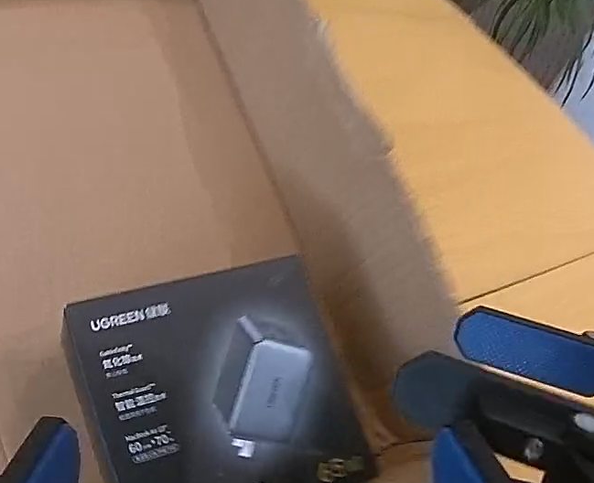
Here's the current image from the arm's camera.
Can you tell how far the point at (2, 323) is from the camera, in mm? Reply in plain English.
The point at (2, 323) has a depth from the camera of 217 millimeters.
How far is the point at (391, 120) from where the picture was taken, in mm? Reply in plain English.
The z-distance from the camera to the point at (391, 120) is 477 millimeters.
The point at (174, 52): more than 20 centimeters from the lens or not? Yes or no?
Yes
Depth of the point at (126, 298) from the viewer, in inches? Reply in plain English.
Looking through the camera, the point at (126, 298) is about 7.8 inches away.
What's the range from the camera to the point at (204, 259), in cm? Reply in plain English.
Looking through the camera, the point at (204, 259) is about 27.4 centimeters away.
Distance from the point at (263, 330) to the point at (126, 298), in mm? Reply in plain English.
The distance separating the point at (126, 298) and the point at (263, 330) is roughly 54 millimeters.
